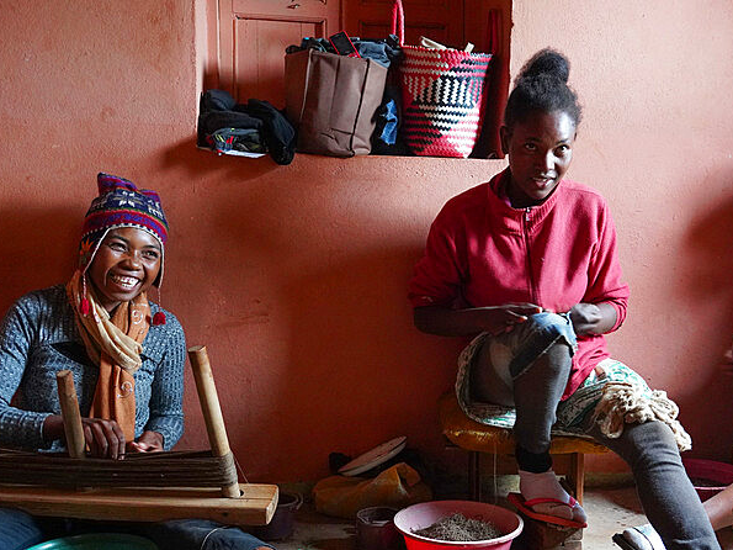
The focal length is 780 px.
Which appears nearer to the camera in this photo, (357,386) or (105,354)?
(105,354)

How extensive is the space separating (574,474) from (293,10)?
6.92 ft

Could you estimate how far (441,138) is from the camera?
3011 mm

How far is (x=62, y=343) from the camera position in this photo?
239 centimetres

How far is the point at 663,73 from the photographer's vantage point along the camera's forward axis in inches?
122

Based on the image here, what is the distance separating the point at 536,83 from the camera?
2.52 m

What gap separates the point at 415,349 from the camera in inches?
119

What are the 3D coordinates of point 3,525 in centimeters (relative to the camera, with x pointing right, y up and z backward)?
(-93, -65, -203)

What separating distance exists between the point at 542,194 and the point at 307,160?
0.89 m

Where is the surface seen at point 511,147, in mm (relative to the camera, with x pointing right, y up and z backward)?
(480, 418, -2562)

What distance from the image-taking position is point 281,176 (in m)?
2.92

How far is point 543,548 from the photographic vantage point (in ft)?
7.80

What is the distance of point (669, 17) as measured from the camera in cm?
308

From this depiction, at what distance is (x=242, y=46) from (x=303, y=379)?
1351 millimetres

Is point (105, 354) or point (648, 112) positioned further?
point (648, 112)

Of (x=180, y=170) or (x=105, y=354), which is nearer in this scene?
(x=105, y=354)

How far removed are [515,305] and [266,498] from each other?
37.9 inches

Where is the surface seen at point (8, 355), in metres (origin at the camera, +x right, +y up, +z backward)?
(-1.04, -0.24, -2.33)

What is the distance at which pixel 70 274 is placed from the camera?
112 inches

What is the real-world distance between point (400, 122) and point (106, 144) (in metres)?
1.10

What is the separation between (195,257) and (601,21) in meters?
1.80
